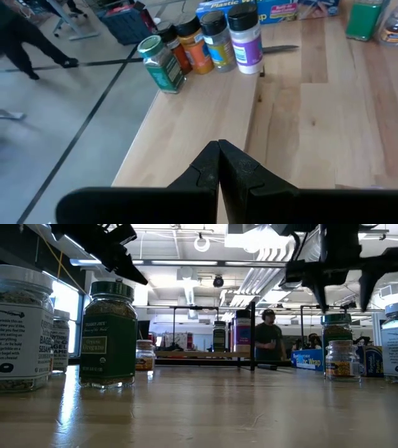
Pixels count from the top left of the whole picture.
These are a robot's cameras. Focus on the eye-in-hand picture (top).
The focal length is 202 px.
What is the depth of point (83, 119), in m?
1.868
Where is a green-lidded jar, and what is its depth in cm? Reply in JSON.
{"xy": [160, 62], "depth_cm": 34.3}
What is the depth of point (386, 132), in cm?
27.7
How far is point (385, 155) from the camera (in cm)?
26.1
